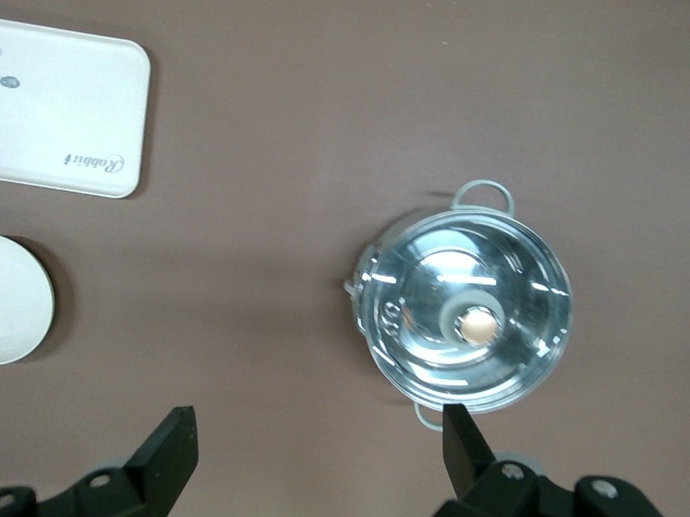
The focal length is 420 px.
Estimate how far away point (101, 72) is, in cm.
58.8
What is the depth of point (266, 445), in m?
0.65
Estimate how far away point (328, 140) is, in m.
0.59
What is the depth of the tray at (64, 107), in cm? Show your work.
Physical size ≈ 22.2 cm
Opposite edges: (58, 189), (78, 33)
Size in pixels = sqrt((78 - 58)^2 + (189 - 33)^2) = 157 px
Depth = focal length * physical size / size in pixels = 420 * 22.2 / 157 = 59.4 cm
